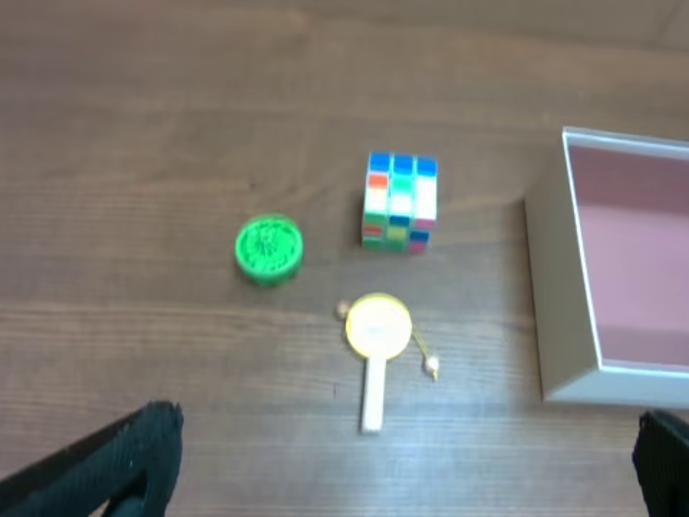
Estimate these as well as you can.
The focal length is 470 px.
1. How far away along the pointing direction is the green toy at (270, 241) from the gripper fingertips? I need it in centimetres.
26.4 centimetres or so.
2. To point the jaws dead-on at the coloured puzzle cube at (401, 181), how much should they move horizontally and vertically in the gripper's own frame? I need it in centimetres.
It's 0.8 centimetres left and 3.5 centimetres down.
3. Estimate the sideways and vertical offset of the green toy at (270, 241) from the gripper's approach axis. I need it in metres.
Move the gripper 0.110 metres left and 0.076 metres down.
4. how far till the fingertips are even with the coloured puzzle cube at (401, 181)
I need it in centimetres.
Something like 28.7 centimetres.
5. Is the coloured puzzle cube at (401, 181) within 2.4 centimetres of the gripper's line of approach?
no
